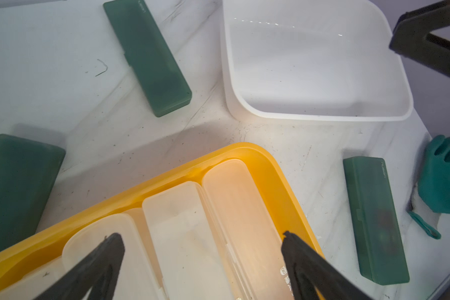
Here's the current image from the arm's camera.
Depth estimate for the frosted cases @ 178,233, please. Give it in cm. Leave out the unit. 19.9
Is the frosted cases @ 178,233 to your left, gripper-wise? (Y/N) Y
